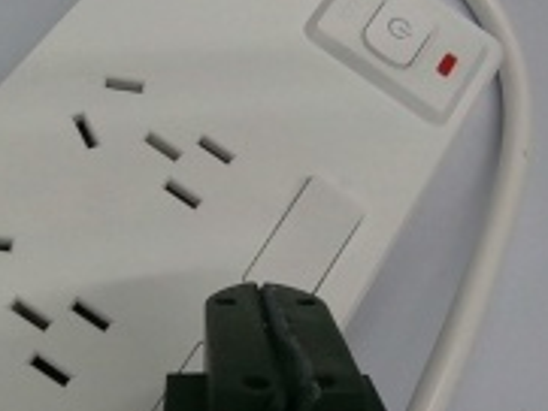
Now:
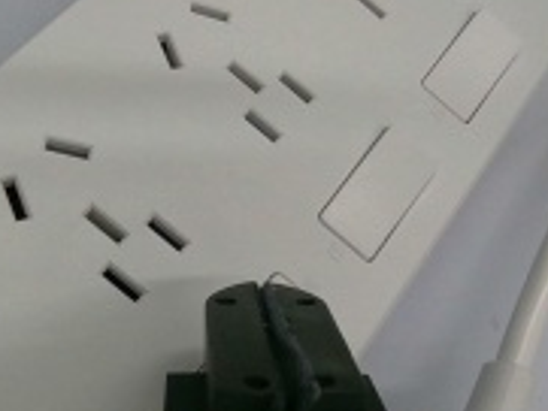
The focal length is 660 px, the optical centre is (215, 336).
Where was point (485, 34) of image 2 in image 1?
[323, 202]
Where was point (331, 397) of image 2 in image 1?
on the gripper
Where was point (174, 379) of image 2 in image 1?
on the gripper
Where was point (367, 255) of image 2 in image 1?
out of view
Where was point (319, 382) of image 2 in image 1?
on the gripper
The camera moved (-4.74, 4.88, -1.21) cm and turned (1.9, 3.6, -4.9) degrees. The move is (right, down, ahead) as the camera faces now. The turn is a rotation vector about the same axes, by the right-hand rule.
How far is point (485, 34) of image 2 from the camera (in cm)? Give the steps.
In image 1: (323, 202)
Lens distortion: small
Corrected for the turn = (323, 202) rotated by (-1.9, -3.6, 4.9) degrees = (290, 233)
Parallax in y = 233 − 34 = 199 px
Pixels from centre = 233 − 336 = -103 px
Depth = (focal length × move down − pixels from centre × move ahead) / parallax = (660 × 4.88 − (-103) × (-1.21)) / 199 = (3220.8 − 124.63) / 199 = 3096.17 / 199 = 15.6 cm
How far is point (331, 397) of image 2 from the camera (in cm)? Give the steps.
In image 1: it moves with the camera, so can't triangulate
Depth by eye ≈ 7.8 cm
